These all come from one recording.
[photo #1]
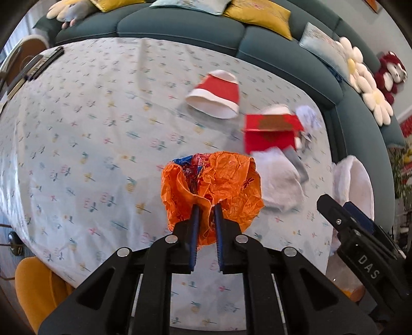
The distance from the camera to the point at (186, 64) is 30 centimetres.
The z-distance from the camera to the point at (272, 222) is 22 centimetres.
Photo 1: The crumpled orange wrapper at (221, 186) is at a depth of 14 centimetres.
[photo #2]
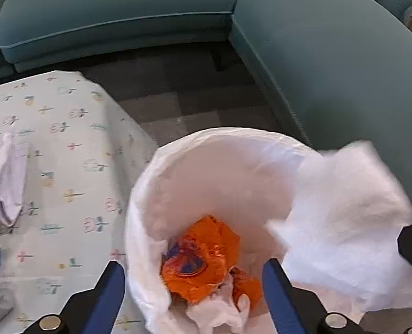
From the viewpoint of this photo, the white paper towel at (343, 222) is 15 centimetres away.
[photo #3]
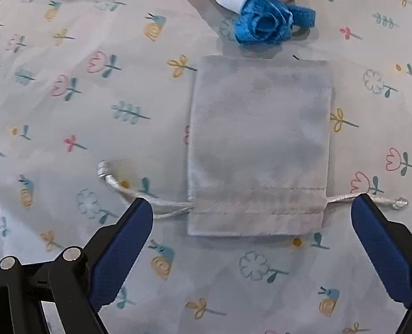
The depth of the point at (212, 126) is 14 centimetres.
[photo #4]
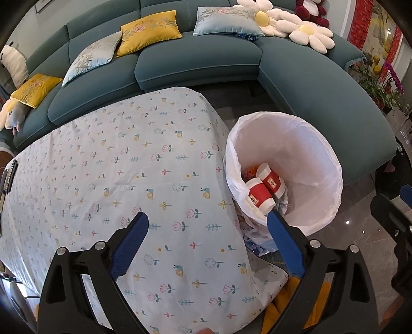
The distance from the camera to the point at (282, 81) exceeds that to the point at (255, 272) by 29 centimetres.
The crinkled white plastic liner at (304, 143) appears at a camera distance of 32 centimetres.
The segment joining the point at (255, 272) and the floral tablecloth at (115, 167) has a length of 37 centimetres.
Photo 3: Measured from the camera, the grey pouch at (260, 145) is 14 centimetres away.
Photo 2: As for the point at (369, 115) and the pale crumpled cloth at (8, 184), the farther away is the point at (369, 115).
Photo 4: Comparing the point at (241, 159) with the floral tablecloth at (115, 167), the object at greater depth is the point at (241, 159).
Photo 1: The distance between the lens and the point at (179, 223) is 10 centimetres.
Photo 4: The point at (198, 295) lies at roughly 18 centimetres from the camera.
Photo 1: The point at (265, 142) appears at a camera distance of 24 centimetres.
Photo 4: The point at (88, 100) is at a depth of 65 centimetres.
